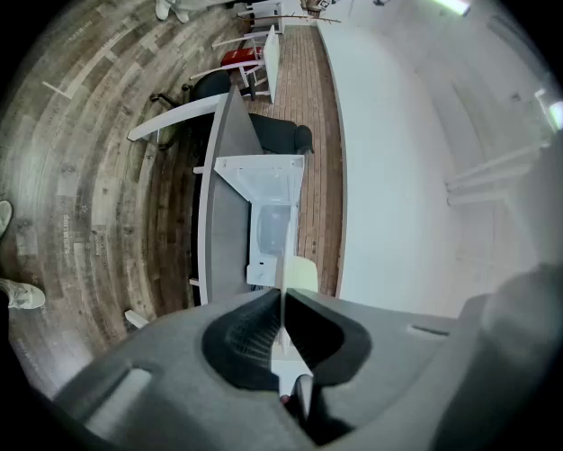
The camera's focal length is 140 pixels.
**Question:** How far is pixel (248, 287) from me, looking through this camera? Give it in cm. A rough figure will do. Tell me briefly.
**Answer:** From the lens, pixel (248, 287) is about 74 centimetres away.

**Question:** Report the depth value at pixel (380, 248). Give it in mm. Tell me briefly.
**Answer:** The estimated depth of pixel (380, 248) from the camera is 1002 millimetres.

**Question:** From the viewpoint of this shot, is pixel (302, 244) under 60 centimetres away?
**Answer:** No.

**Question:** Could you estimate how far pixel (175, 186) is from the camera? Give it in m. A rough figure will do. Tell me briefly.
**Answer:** The camera sees pixel (175, 186) at a depth of 0.95 metres.

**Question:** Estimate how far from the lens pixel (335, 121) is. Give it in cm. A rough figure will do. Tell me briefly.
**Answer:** In this image, the depth of pixel (335, 121) is roughly 116 centimetres.

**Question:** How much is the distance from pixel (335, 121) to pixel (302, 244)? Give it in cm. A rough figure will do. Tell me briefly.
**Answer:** The distance of pixel (335, 121) from pixel (302, 244) is about 132 centimetres.

